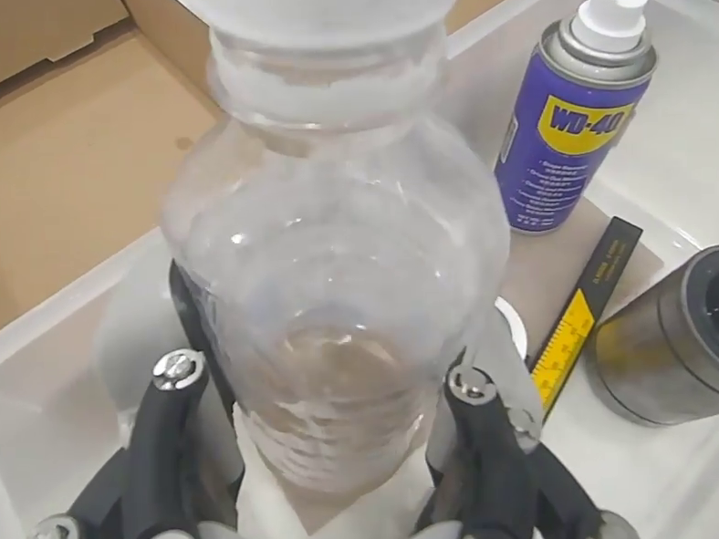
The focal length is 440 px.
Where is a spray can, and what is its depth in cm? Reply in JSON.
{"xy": [589, 68], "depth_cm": 15.0}
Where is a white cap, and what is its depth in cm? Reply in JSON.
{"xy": [610, 22], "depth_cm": 14.2}
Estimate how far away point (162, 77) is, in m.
0.32
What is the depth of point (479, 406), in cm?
8.5
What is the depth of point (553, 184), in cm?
19.5
